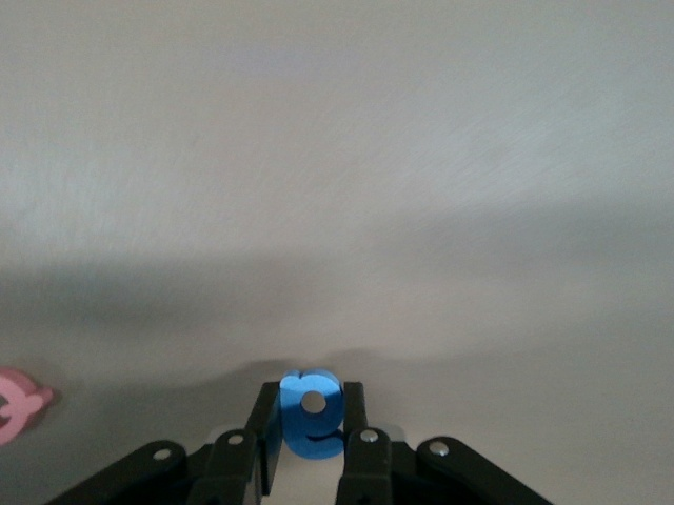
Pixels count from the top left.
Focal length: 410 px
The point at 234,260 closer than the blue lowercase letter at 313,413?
no
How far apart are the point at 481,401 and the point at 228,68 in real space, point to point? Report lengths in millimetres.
195 mm
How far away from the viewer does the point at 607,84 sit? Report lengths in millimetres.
188 mm
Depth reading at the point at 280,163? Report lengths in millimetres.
184 mm
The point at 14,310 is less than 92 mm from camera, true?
no
